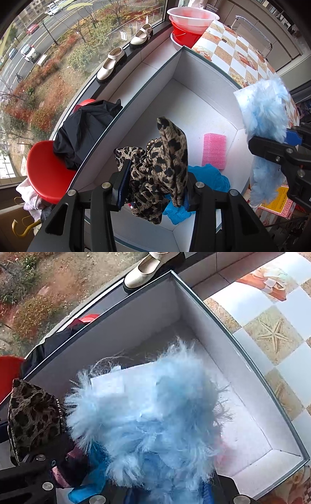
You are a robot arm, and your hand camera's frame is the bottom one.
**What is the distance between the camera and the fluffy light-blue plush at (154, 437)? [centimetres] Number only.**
8.9

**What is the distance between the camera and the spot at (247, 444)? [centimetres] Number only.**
22.9

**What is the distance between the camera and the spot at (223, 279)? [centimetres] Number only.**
88.9

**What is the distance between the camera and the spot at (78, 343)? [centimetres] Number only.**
20.9

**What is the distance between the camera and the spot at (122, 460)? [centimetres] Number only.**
8.7

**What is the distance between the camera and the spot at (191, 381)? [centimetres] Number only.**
9.1

